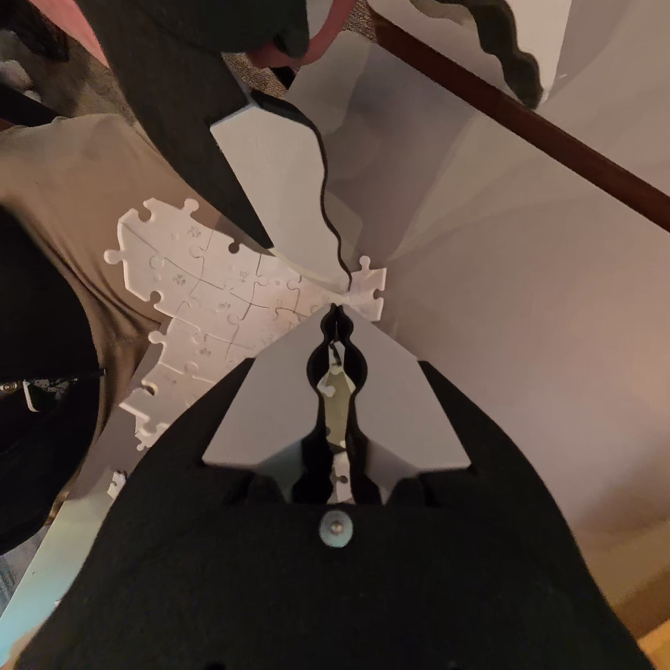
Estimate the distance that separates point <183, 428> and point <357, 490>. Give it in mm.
They're about 125 mm apart.

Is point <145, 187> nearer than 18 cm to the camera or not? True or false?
false

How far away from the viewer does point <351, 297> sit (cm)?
The camera is 15.2 cm from point <351, 297>.

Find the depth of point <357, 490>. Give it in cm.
The depth is 16.3 cm.

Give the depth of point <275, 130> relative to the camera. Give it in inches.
Looks like 3.0 in.

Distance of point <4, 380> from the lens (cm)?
23.5 cm.

